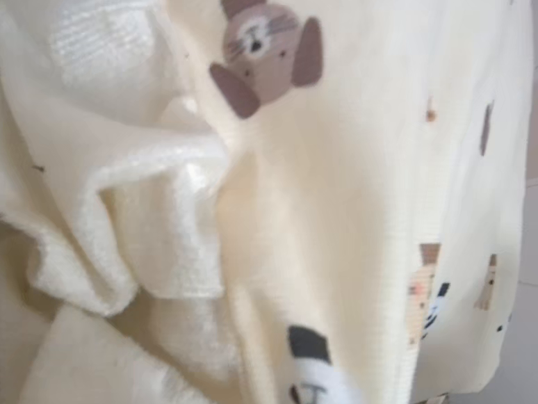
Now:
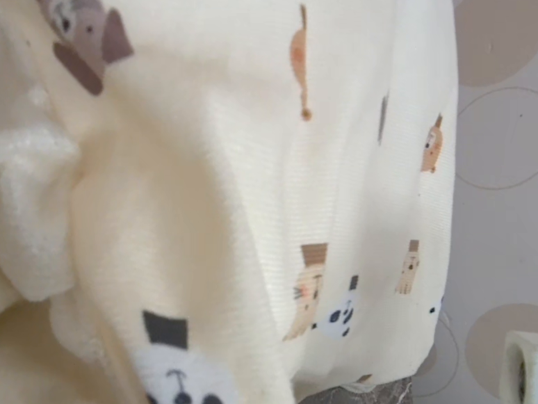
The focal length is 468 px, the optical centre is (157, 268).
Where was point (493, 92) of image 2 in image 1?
[532, 187]
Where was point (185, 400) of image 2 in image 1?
moved
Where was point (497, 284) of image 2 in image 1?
out of view
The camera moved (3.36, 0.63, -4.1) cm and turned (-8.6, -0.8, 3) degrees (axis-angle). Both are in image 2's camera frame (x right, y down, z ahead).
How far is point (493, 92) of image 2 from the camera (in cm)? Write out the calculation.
In image 1: (532, 187)
Lens distortion: small, but non-square pixels can throw off triangulation
Estimated depth ≈ 54.3 cm
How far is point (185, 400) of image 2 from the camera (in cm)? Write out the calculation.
In image 1: it moved, so can't triangulate
Estimated depth ≈ 7.9 cm
